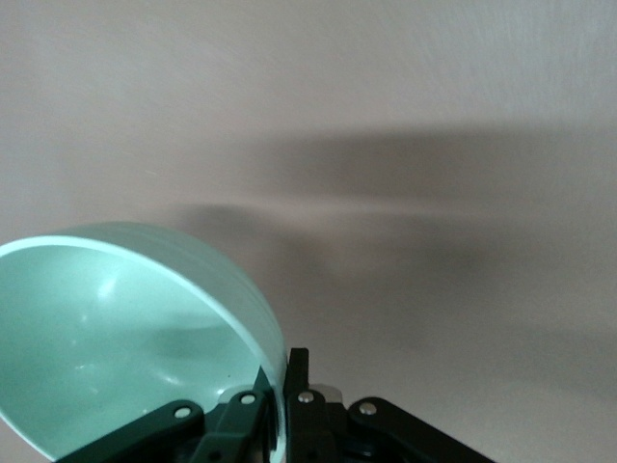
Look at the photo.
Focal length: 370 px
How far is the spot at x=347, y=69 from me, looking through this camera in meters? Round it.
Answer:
0.17
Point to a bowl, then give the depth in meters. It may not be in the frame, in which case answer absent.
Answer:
x=124, y=338, 0.18 metres
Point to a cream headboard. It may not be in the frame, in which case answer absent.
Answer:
absent
